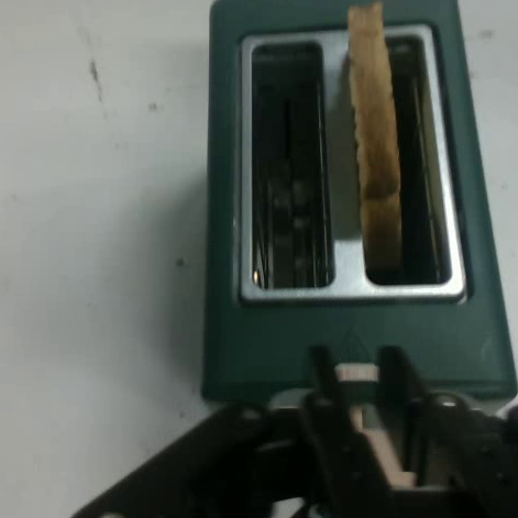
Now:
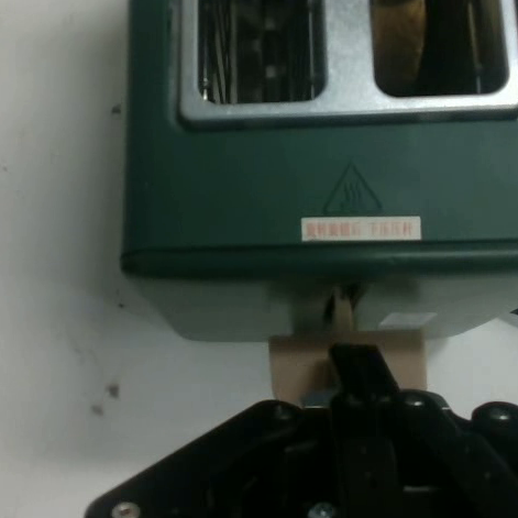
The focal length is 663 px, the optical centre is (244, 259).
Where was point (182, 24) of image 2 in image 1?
[241, 236]
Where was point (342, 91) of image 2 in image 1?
[345, 282]
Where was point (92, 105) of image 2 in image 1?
[160, 258]
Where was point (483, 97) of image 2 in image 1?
[437, 287]
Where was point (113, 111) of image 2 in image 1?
[178, 263]
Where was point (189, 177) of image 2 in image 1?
[246, 336]
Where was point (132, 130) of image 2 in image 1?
[209, 304]
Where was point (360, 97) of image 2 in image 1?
[357, 286]
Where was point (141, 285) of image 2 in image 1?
[212, 407]
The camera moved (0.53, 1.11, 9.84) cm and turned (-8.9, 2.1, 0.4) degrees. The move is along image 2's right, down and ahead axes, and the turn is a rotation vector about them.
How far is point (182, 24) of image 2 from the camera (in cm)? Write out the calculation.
In image 1: (241, 236)
Lens distortion: small
Corrected for the turn = (241, 236) rotated by (8.9, -2.1, -0.4) degrees = (216, 132)
Parallax in y = 132 - 24 = 108 px
Pixels from centre = 132 - 259 = -127 px
Depth = (focal length * move down - pixels from centre * move ahead) / parallax = (663 * 1.11 - (-127) * 9.84) / 108 = (735.93 - (-1249.68)) / 108 = 1985.61 / 108 = 18.4 cm
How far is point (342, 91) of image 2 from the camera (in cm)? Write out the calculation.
In image 1: (345, 282)
Lens distortion: small
Corrected for the turn = (345, 282) rotated by (8.9, -2.1, -0.4) degrees = (321, 178)
Parallax in y = 178 - 91 = 87 px
Pixels from centre = 178 - 259 = -81 px
Depth = (focal length * move down - pixels from centre * move ahead) / parallax = (663 * 1.11 - (-81) * 9.84) / 87 = (735.93 - (-797.04)) / 87 = 1532.97 / 87 = 17.6 cm
